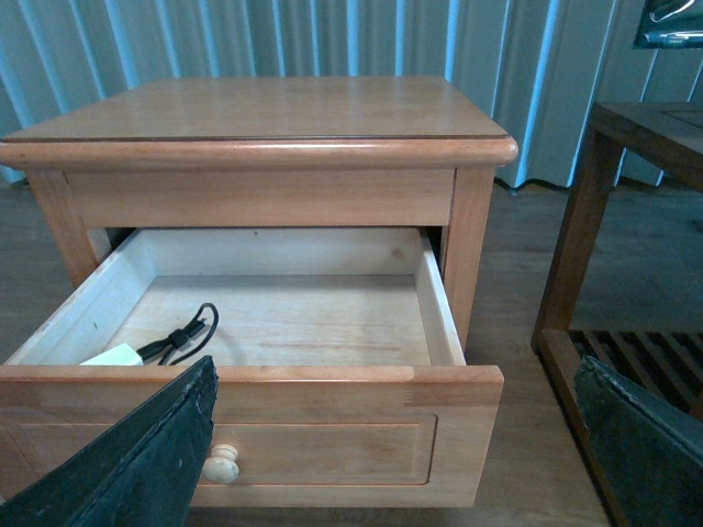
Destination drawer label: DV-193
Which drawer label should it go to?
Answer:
DV-193
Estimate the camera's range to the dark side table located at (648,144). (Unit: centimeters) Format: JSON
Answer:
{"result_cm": 51.3}
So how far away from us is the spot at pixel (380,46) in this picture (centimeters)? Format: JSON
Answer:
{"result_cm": 142.2}
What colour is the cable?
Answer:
The cable is black.
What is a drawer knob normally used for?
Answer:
It is used to pull a drawer open or push it shut.
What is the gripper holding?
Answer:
The gripper isn't holding anything.
